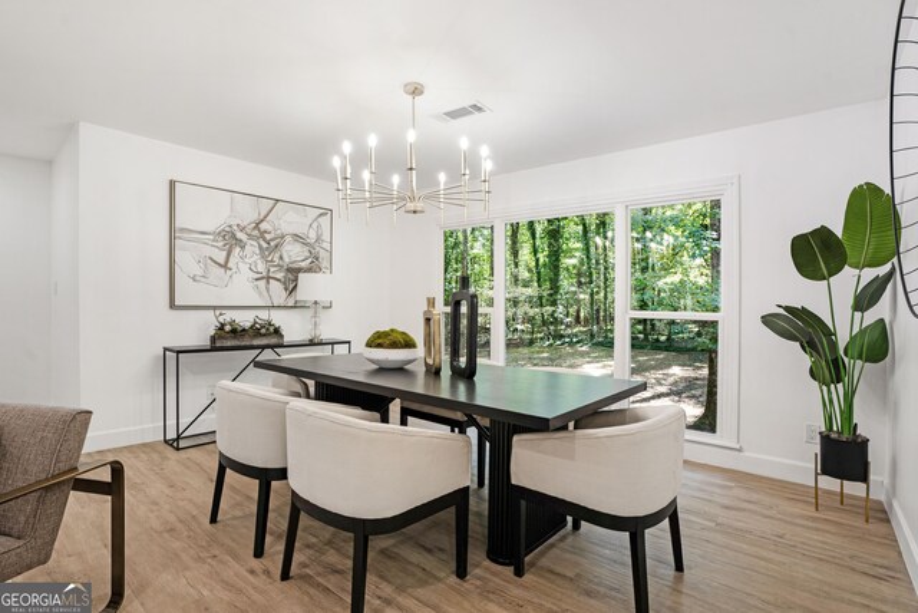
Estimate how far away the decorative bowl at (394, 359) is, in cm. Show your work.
Opposite edges: (363, 356), (419, 356)
Real span ≈ 29.3 cm
Span in pixels = 419 − 363 = 56 px
Focal length ≈ 500 px
Depth = focal length × real span ÷ span in pixels = 500 × 29.3 ÷ 56 = 261.6 cm
